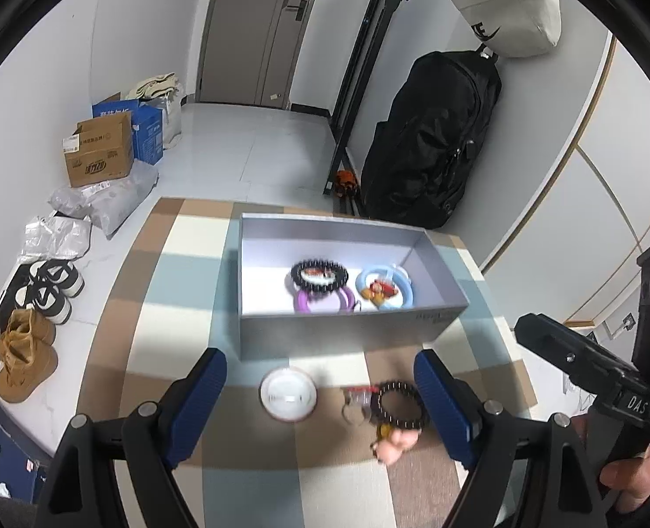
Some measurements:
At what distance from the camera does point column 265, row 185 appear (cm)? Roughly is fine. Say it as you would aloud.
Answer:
one hundred seventeen centimetres
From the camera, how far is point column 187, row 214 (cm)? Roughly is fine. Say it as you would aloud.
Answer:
twenty-eight centimetres
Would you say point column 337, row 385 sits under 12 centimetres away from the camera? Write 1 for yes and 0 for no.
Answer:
0
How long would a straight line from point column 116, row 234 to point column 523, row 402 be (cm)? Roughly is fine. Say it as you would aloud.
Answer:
one hundred thirteen centimetres
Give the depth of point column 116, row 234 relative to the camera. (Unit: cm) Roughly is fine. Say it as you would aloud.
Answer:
seventy-five centimetres
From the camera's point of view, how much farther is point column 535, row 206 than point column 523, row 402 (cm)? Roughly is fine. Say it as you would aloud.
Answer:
sixteen centimetres
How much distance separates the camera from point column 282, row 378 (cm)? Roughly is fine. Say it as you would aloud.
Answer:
eighteen centimetres
